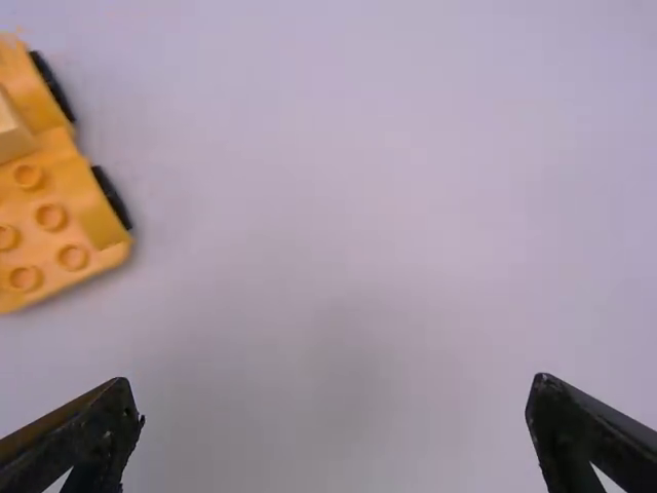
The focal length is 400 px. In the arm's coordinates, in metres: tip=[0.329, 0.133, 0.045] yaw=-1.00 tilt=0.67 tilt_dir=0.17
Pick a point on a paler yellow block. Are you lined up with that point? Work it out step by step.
Paler yellow block: at (8, 135)
Spot straight below the gripper: (276, 362)
Offset right in the image ≈ -0.092 m
Offset up in the image ≈ 0.077 m
Image right, in the arm's axes = (cos(yaw), sin(yaw)) = (cos(-1.00), sin(-1.00)) = (0.540, -0.841)
Image up, in the arm's axes = (-sin(yaw), cos(yaw)) = (0.841, 0.540)
Move = offset right × image right + offset up × image up = -0.092 × (0.540, -0.841) + 0.077 × (0.841, 0.540) = (0.015, 0.119) m
New position = tip + move = (0.329, 0.133) + (0.015, 0.119) = (0.344, 0.252) m
Length of the move = √(0.015² + 0.119²) = 0.120 m
Lined up (within 0.02 m)? 0.120 ≥ 0.02, so no
